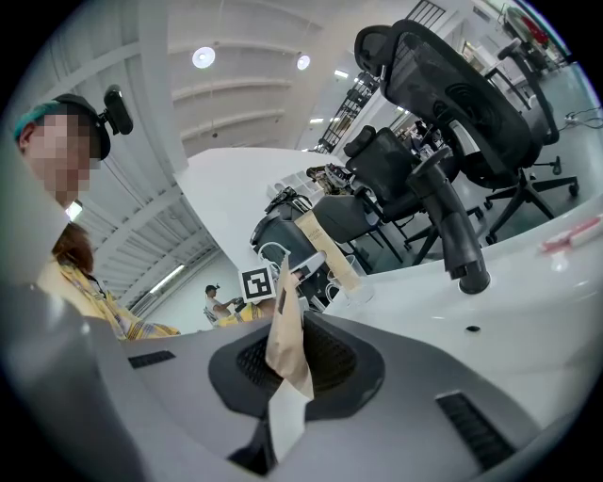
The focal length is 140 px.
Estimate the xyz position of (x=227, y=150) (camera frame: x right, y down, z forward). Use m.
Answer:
(-1.707, -2.089, 2.677)

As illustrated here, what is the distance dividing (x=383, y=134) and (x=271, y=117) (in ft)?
20.946

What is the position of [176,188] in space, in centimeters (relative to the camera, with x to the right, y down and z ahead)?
(-191.3, -81.4, 166.7)

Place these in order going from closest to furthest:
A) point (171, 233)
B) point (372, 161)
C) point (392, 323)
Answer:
1. point (392, 323)
2. point (372, 161)
3. point (171, 233)

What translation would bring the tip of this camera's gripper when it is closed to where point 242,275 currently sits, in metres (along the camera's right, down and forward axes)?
(-0.108, 0.010, 0.150)

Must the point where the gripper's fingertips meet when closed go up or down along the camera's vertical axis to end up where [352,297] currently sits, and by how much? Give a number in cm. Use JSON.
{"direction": "down", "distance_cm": 6.8}

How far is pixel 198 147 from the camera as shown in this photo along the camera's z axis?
12.602ft

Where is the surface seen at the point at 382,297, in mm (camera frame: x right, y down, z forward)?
(164, 114, 264)

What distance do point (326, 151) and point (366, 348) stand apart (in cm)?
696.4

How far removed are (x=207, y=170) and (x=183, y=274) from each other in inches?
119.89

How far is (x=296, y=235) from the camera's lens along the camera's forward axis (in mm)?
1159

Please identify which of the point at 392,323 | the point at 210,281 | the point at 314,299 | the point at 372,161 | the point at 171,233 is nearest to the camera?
the point at 392,323

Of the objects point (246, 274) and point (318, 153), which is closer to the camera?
point (246, 274)

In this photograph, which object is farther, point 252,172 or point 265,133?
point 265,133

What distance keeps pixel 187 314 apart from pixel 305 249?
4290 millimetres

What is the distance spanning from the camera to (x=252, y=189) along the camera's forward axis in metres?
2.424

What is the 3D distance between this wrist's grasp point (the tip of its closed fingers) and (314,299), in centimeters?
73.6

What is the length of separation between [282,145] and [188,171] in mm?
6602

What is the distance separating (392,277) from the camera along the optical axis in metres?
0.284

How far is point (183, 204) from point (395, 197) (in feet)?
10.286

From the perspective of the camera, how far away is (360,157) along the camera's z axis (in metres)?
1.112

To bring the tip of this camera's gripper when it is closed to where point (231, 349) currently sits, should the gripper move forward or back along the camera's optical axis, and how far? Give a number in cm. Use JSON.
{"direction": "back", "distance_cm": 5.0}

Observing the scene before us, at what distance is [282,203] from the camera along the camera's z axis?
1239mm

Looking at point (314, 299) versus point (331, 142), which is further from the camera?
point (331, 142)

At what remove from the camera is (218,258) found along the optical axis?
391.5 centimetres

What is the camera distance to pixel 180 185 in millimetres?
1289

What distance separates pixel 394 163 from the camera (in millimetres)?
935
